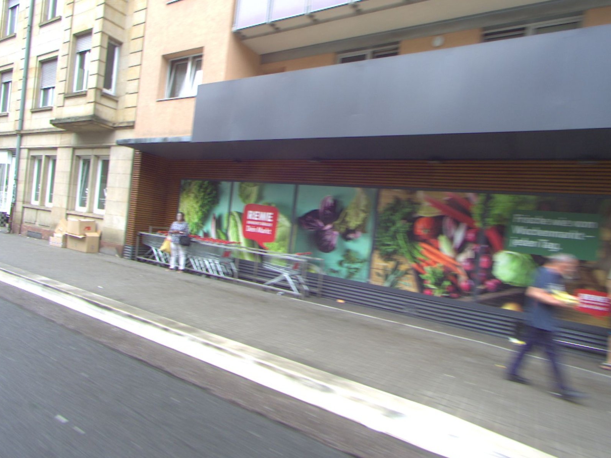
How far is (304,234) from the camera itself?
9.29 meters

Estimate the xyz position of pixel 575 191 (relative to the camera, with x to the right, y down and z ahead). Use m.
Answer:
(4.63, -0.61, 6.52)

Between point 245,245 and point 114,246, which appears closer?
point 245,245

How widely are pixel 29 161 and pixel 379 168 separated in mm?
14308

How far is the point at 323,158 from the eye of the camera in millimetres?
9032

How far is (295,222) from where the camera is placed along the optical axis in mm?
9451

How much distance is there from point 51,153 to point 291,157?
10360mm

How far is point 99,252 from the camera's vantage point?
11998 millimetres

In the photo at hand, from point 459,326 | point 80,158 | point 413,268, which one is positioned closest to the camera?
point 459,326

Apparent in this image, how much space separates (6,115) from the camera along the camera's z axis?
630 inches

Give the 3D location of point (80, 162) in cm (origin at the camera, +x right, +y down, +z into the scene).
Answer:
(-799, -227, 1337)

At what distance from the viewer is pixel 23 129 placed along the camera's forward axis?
1526cm

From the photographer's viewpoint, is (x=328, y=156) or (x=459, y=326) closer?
(x=459, y=326)

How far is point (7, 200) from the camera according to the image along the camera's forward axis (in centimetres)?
1621

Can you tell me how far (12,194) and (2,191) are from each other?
4157 mm

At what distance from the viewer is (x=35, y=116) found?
14.8m

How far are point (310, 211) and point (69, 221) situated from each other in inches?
319

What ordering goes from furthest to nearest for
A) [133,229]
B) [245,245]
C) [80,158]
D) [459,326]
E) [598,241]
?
[80,158], [133,229], [245,245], [459,326], [598,241]

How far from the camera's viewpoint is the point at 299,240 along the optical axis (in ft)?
30.8

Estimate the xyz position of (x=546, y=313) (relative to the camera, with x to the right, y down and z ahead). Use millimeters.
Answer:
(2783, 946, 4360)

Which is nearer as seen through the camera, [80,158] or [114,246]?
[114,246]

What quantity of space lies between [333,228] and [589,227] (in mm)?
4826

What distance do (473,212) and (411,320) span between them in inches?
94.0
